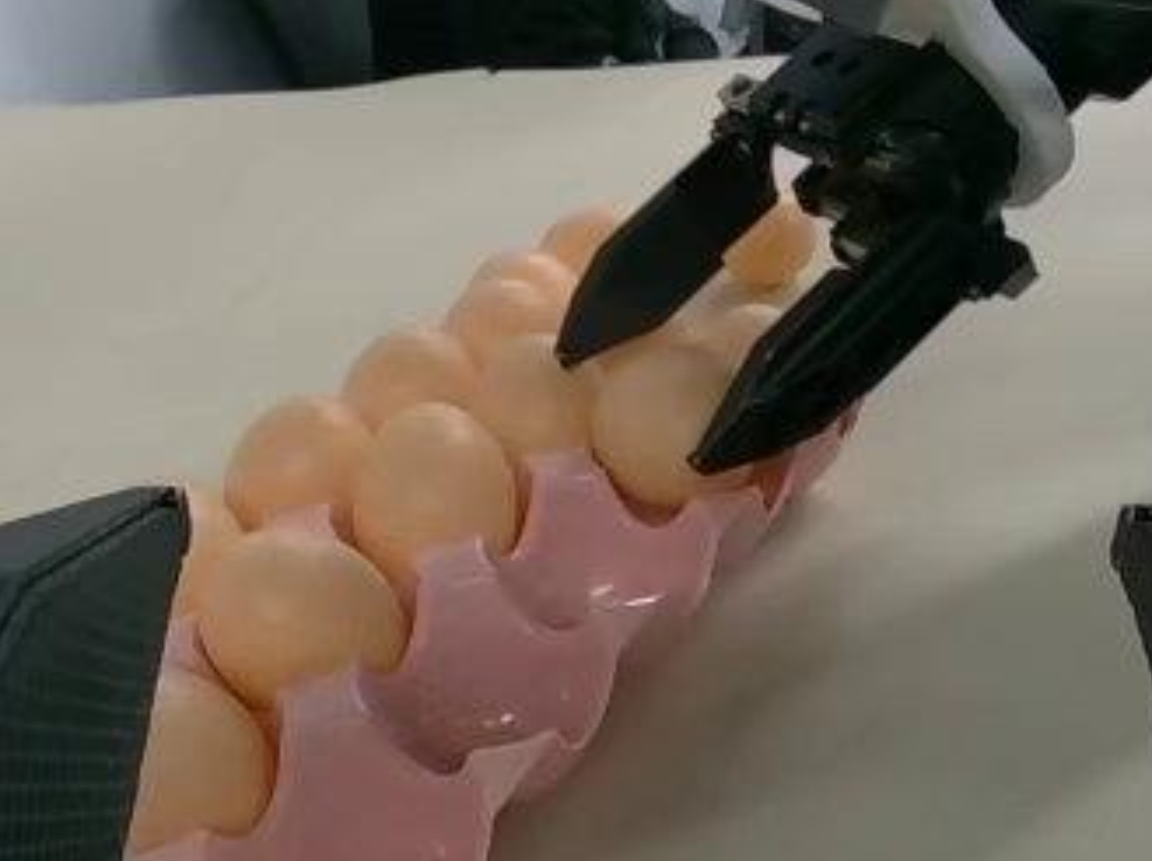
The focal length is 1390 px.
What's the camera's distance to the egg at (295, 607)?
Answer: It's about 24.3 cm away.
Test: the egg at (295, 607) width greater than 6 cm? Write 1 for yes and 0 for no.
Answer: 0
